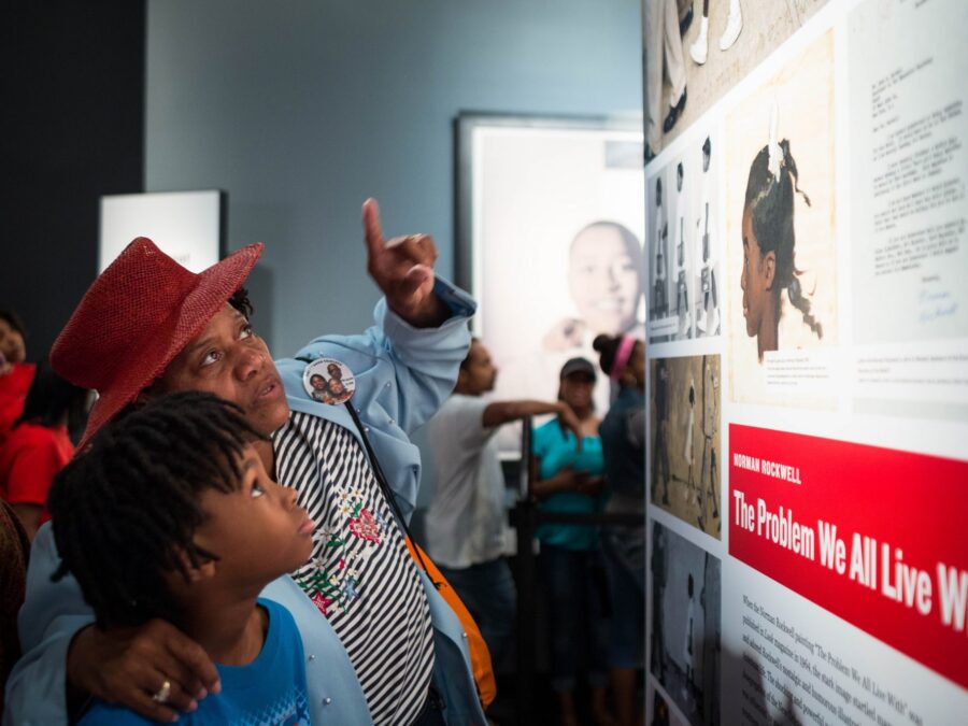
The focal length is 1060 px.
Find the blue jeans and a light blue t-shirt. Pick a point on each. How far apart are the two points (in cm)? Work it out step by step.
Blue jeans: pixel (575, 614), depth ≈ 405.6 cm
Light blue t-shirt: pixel (567, 501), depth ≈ 406.1 cm
Gap across the image ≈ 43.3 cm
Depth gap = 406.1 − 405.6 = 0.5 cm
Distance = √(gap across the image² + depth gap²) = √(43.3² + 0.5²) = 43.3 cm
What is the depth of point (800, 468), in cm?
167.3
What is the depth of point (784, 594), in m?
1.715
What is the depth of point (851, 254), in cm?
153.8
